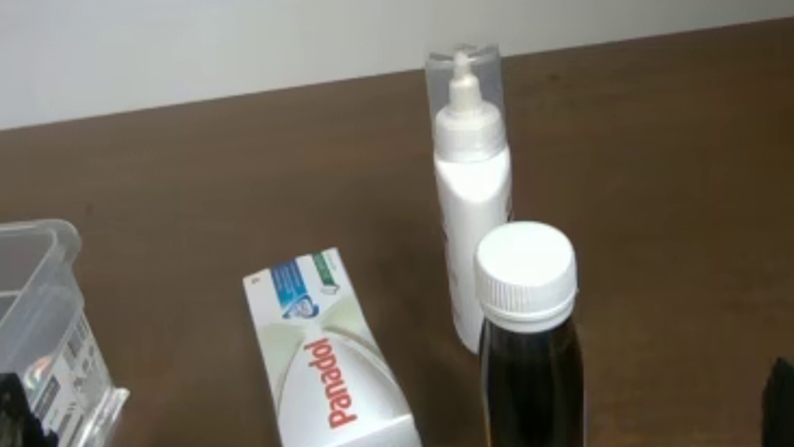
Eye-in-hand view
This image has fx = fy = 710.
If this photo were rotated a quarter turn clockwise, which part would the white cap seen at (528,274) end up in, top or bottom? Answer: Bottom.
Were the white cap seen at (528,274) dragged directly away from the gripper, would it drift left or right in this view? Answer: Right.
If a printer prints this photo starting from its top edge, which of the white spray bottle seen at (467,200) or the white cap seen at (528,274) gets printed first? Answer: The white spray bottle.
